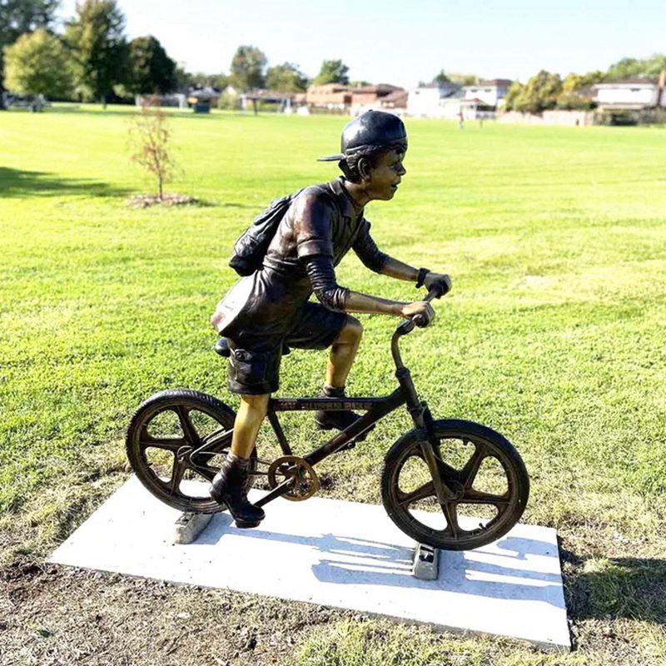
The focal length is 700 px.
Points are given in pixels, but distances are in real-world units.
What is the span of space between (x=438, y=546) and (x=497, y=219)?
415 inches

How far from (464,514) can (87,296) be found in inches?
205

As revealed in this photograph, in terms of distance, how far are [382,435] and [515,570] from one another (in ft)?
5.01

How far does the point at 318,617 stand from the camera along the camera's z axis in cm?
312

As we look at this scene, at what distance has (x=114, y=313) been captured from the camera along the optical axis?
709 centimetres

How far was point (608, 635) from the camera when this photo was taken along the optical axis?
3057 mm

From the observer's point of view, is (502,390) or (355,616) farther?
(502,390)

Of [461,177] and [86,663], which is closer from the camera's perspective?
[86,663]

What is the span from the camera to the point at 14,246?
32.5ft

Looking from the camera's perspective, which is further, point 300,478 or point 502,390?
point 502,390

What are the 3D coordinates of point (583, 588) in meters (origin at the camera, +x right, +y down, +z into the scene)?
(1.20, 1.22, 3.34)

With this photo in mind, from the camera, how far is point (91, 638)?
117 inches

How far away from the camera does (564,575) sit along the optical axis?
3.45m

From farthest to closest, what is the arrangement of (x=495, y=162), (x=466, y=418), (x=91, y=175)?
1. (x=495, y=162)
2. (x=91, y=175)
3. (x=466, y=418)

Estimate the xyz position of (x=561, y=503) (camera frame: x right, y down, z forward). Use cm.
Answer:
(132, 98, 404)

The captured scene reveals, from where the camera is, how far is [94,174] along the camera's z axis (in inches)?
728

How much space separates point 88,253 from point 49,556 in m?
6.79

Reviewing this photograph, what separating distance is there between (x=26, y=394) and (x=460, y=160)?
22704mm

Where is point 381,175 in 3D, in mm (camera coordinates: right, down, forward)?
(200, -649, 2879)

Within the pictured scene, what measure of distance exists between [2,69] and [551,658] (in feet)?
292

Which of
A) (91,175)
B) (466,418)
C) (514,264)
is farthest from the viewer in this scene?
(91,175)

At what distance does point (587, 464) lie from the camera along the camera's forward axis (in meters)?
4.44

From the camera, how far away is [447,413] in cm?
514
